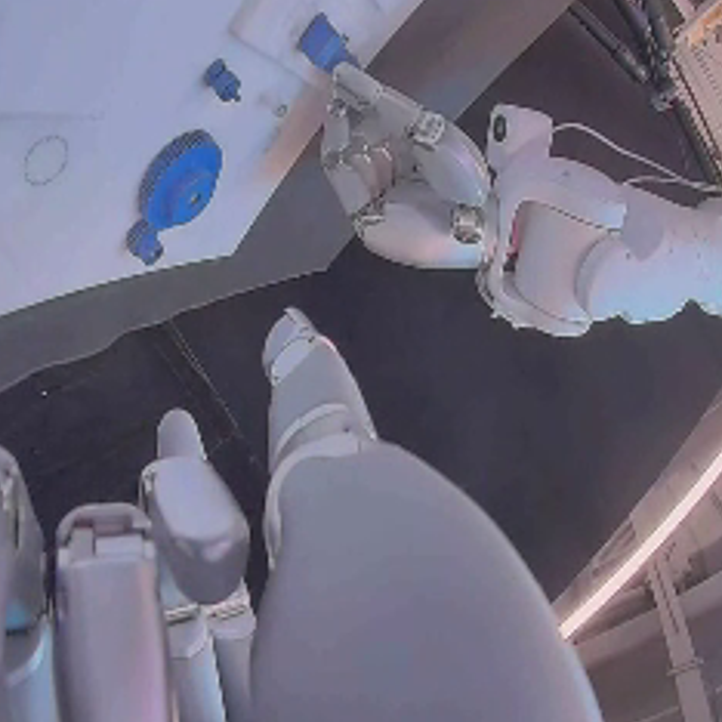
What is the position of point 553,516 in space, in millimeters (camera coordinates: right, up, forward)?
(597, -349, 1167)

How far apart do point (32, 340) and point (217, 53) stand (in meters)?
0.199

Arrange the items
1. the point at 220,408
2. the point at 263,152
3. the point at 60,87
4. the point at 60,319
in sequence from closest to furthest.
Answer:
1. the point at 60,87
2. the point at 60,319
3. the point at 263,152
4. the point at 220,408

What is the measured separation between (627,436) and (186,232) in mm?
1322

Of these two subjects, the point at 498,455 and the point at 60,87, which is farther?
the point at 498,455

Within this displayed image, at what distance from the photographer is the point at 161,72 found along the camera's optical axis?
0.618 ft

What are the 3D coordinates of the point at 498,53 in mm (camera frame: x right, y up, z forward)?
(203, 365, 559)

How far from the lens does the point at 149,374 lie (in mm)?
731

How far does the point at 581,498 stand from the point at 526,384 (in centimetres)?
37.2

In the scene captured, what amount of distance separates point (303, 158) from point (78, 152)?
0.252 meters

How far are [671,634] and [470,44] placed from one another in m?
2.945

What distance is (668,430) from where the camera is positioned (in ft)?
3.939

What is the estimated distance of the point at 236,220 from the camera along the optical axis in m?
0.390

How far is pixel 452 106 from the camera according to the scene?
24.19 inches

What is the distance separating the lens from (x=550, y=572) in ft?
3.894

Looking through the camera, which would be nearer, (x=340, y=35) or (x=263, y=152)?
(x=340, y=35)

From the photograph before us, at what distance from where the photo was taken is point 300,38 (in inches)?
9.60

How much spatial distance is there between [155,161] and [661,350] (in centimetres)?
140.6

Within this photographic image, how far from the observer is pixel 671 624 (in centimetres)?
208.5

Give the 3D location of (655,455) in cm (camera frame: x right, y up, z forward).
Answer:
(99.0, -19.0, 120.6)

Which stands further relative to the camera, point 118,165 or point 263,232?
point 263,232

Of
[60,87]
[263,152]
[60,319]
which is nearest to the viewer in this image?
[60,87]

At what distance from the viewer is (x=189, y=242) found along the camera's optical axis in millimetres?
347
